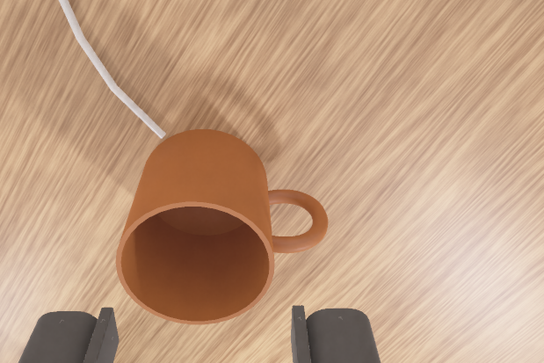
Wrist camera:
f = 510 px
Is the spot at (308, 217) leftwards compared to the claw? True or false? False.
What's the depth to the spot at (228, 287)? Roughly 337 millimeters.
How close are the fingertips to the mug, distance-wise? Roughly 280 millimeters.
What's the distance from my viewpoint to the spot at (308, 217)? Roughly 392 millimeters.
